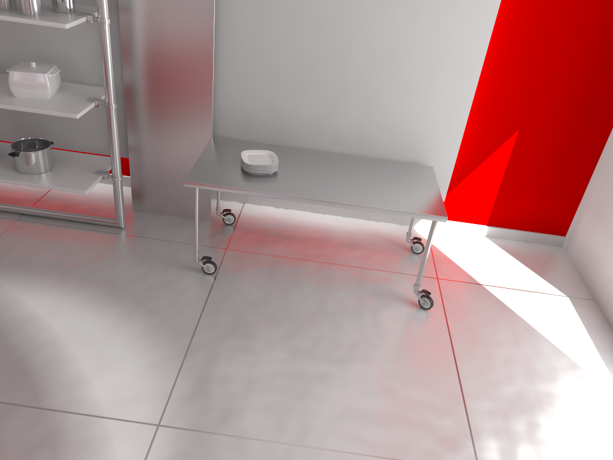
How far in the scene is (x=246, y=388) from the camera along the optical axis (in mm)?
2711

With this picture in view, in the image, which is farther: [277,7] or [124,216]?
[124,216]

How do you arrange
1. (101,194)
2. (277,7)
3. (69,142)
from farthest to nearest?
(101,194), (69,142), (277,7)

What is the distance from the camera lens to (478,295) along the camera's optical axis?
3610 mm

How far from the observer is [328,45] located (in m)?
3.37

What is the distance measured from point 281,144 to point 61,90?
1469 millimetres

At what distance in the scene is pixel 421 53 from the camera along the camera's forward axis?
3.34 metres

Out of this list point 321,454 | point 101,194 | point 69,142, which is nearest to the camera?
point 321,454

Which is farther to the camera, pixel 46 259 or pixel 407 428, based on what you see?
pixel 46 259

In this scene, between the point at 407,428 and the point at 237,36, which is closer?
the point at 407,428

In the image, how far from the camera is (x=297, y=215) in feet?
14.0

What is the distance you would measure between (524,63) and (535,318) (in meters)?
1.71

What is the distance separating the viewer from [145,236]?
3770 millimetres

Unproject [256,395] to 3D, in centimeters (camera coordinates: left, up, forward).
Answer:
(25, -83, 268)

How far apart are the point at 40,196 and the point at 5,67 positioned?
0.96 m

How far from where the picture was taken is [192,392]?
2.65m

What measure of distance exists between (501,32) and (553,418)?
2414mm

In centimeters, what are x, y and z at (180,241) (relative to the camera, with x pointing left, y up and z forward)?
(89, -8, 377)

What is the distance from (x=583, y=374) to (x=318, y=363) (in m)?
1.56

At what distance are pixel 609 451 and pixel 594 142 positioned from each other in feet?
7.21

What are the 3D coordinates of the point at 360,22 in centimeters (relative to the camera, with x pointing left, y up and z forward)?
(-33, 128, 328)

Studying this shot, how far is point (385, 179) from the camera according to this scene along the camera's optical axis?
11.2ft

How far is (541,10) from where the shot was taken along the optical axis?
3435mm
